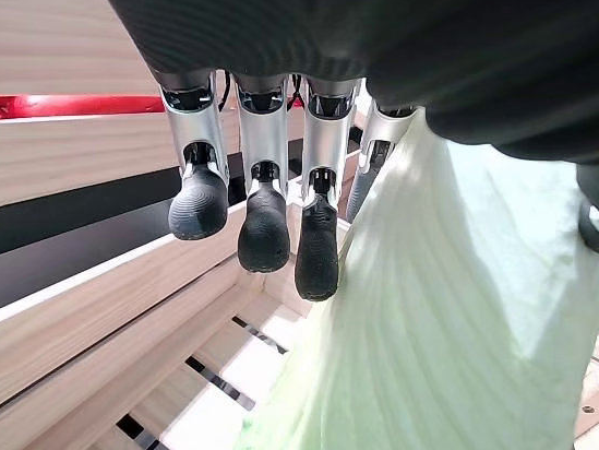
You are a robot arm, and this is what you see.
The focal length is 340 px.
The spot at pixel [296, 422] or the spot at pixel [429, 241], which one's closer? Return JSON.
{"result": "spot at pixel [296, 422]"}
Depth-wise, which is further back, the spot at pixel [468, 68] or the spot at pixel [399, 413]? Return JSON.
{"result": "spot at pixel [399, 413]"}
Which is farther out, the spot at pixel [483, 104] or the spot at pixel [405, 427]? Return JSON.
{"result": "spot at pixel [405, 427]"}
